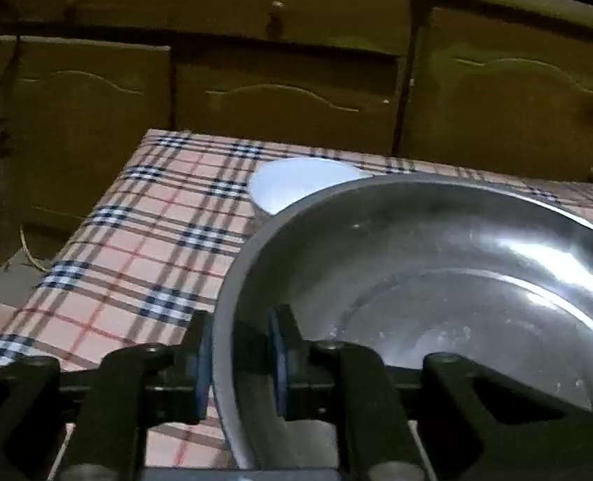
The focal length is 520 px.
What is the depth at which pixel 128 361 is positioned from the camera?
0.323 feet

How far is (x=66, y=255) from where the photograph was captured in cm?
44.5

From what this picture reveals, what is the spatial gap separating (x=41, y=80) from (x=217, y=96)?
352 millimetres

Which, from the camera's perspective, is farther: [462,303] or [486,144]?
[486,144]

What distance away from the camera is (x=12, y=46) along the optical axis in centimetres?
83.6

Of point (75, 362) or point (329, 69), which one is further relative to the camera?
point (329, 69)

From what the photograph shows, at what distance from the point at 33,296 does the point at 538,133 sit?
77.0 cm

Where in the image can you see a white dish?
[303,182]

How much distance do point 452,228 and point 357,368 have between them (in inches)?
6.09

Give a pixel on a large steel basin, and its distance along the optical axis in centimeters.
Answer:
[456,286], 22.8 centimeters

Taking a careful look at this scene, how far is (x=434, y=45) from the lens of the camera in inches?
29.48

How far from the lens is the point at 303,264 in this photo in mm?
204

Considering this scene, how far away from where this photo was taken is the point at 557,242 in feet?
0.771

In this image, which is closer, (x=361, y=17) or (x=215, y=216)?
(x=215, y=216)

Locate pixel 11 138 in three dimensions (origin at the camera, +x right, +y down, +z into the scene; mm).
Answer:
(-587, -206, 950)

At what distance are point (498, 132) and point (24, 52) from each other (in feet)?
2.835

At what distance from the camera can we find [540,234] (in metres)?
0.238

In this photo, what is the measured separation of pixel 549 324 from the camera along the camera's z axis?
0.711 feet

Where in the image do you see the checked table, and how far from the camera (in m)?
(134,257), 0.460 m

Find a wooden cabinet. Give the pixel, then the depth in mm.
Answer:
(282,62), 803 mm

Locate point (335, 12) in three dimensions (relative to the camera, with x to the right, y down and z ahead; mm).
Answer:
(63, -338, 725)
